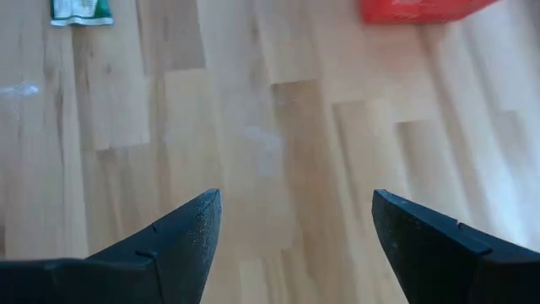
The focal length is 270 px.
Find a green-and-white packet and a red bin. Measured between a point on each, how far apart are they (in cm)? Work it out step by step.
Green-and-white packet: at (81, 13), depth ~ 19.1 cm
Red bin: at (374, 15), depth ~ 21.0 cm
Gap in the image plane ~ 21.3 cm
Depth gap = 21.0 - 19.1 = 1.9 cm
Total distance = sqrt(gap in the image plane**2 + depth gap**2) = sqrt(21.3**2 + 1.9**2) = 21.4 cm
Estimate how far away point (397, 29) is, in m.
0.228
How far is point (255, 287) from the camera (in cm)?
17.5
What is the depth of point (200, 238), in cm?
8.3
